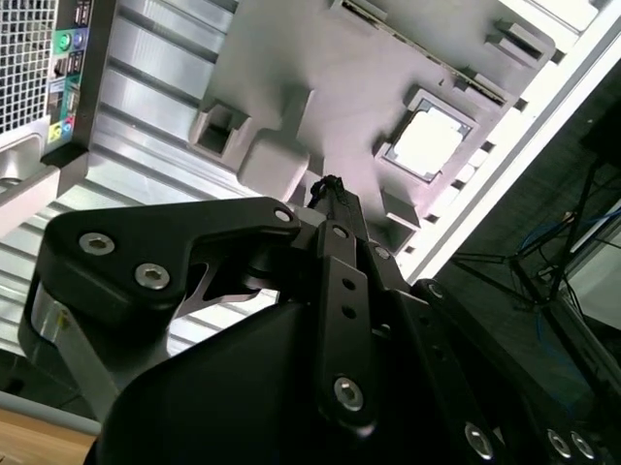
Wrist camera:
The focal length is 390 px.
Query: what depth is the surface at x=247, y=202 at
Roughly is fine.
Result: 11 cm
Query: what depth is the surface at x=198, y=331 at
Roughly is fine.
Result: 46 cm
Query: what depth is the surface at x=453, y=80 at
Roughly is fine.
Result: 29 cm
Query: what depth is the surface at x=307, y=40 at
Roughly is fine.
Result: 28 cm
Query: what depth is the surface at x=479, y=40 at
Roughly is fine.
Result: 28 cm
